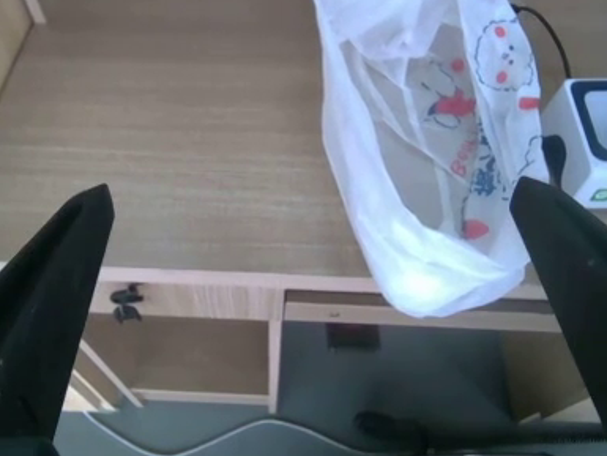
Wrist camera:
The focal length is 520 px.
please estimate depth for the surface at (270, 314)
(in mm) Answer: 549
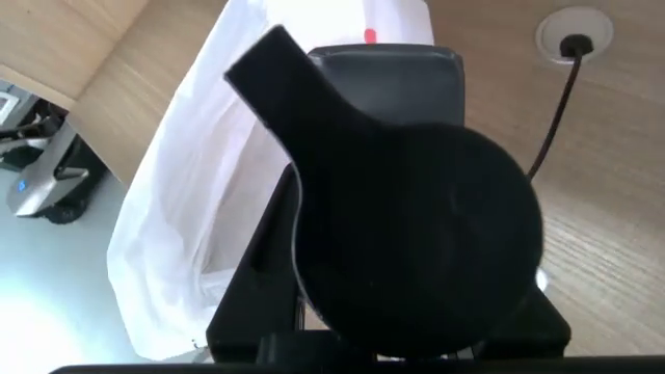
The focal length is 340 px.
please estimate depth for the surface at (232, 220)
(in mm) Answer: 355
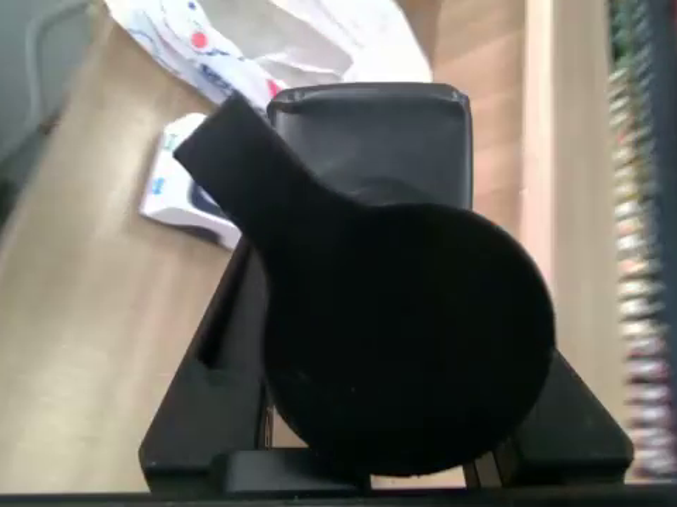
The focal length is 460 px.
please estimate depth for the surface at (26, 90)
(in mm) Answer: 918
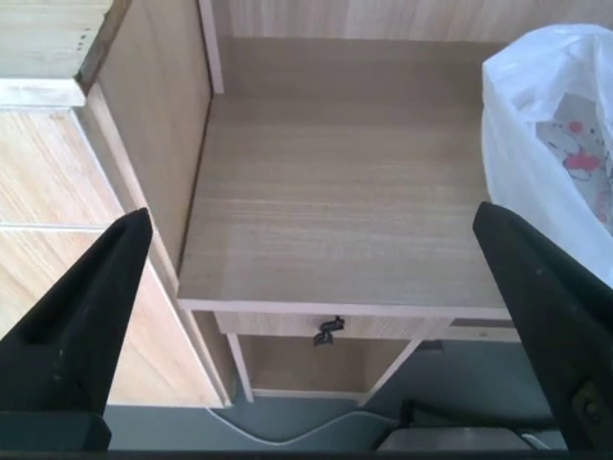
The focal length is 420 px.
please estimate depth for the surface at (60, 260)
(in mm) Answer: 367
